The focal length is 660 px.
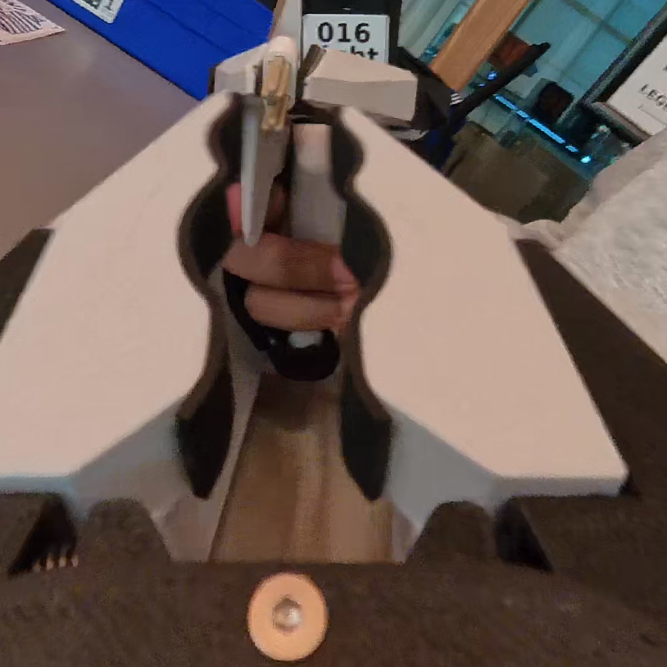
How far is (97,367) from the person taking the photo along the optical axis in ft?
0.250

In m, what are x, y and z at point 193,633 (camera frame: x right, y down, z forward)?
(-0.011, 0.021, 0.056)

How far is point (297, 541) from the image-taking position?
0.806 feet

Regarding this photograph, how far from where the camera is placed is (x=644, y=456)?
0.239 ft

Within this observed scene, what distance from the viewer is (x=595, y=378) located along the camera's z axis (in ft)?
0.258

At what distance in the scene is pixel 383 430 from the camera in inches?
2.99

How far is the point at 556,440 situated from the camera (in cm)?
7.3

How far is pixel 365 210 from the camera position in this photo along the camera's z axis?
0.331 ft

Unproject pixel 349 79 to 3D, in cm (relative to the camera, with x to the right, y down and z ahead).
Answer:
(0.4, -6.4, 15.5)

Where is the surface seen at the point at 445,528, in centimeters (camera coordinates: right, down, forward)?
(1.0, 1.6, 6.6)

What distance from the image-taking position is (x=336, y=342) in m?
0.289

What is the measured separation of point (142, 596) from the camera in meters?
0.057
